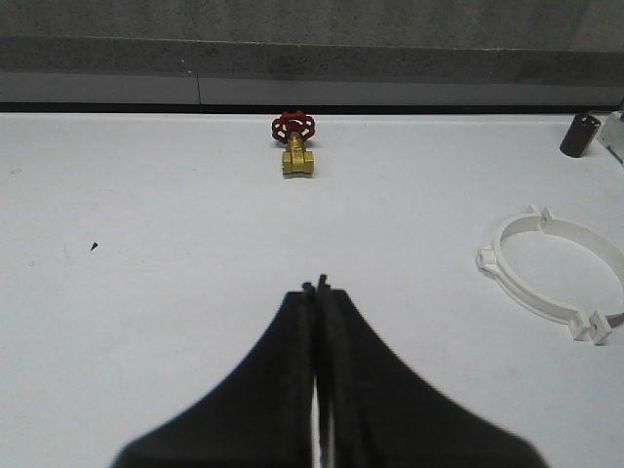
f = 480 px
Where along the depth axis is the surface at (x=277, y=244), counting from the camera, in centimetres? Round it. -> 46 centimetres
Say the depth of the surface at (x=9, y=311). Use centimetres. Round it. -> 38 centimetres
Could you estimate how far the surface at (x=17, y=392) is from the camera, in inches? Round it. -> 13 inches
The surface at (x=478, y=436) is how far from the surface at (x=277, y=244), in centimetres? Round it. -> 40 centimetres
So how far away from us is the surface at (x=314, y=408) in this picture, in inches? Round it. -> 10 inches
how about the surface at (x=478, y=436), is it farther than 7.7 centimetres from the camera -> no
